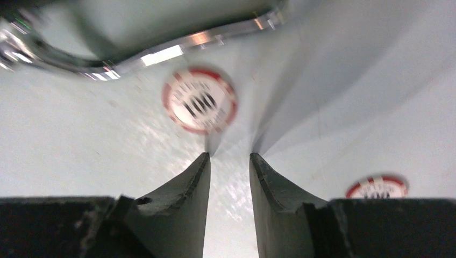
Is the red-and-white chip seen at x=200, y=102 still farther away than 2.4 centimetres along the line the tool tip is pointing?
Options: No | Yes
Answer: No
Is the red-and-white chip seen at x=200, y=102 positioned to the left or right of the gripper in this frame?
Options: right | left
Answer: left
